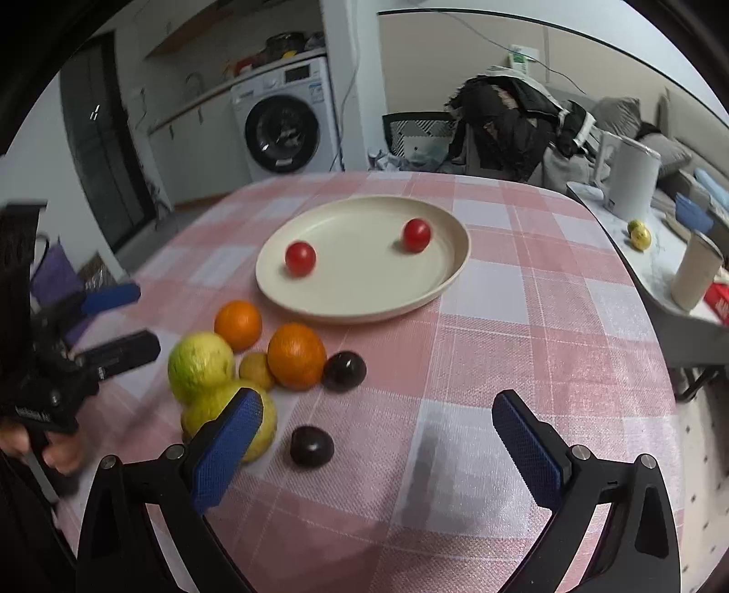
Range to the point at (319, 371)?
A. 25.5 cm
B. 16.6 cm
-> B.
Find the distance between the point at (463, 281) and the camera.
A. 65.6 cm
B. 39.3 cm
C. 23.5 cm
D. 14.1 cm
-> C.
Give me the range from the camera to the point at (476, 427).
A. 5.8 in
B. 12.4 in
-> A.
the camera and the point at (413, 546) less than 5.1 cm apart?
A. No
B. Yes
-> A.
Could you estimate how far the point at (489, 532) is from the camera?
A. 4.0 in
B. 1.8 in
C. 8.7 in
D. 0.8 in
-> A.
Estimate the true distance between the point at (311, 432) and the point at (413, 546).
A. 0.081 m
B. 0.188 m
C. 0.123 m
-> A.
